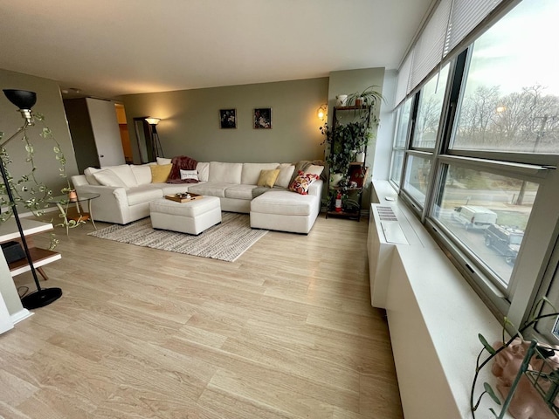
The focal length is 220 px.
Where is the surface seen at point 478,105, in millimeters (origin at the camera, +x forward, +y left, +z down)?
(1227, -1115, -586)

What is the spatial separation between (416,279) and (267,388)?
0.93 metres

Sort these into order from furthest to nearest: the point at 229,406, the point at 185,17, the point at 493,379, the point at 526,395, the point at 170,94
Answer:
the point at 170,94 → the point at 185,17 → the point at 229,406 → the point at 493,379 → the point at 526,395

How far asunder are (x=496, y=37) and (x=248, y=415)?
2146 mm

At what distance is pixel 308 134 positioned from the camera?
13.7 ft

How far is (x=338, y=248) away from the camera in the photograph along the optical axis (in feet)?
8.64

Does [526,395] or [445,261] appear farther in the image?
[445,261]

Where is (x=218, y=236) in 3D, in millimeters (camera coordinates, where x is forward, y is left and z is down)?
(2932, 814, 369)

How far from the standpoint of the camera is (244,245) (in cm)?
267

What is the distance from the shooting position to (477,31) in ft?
3.56

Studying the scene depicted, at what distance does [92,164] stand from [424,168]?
7.29 meters

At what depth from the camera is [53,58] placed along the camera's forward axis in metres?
3.00

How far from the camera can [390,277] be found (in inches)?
57.2

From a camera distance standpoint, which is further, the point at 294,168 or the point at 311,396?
the point at 294,168

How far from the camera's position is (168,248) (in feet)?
8.55

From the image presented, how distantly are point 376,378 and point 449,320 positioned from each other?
609mm

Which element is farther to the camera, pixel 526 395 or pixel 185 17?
pixel 185 17

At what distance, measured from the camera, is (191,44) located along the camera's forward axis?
259cm

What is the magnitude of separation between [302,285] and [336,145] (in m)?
2.55

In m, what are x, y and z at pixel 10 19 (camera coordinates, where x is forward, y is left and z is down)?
(2.08, 2.56, -1.81)

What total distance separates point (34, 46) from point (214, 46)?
2.19 meters

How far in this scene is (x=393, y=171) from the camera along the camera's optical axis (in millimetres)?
3621

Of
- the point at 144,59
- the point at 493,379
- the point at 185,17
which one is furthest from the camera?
the point at 144,59
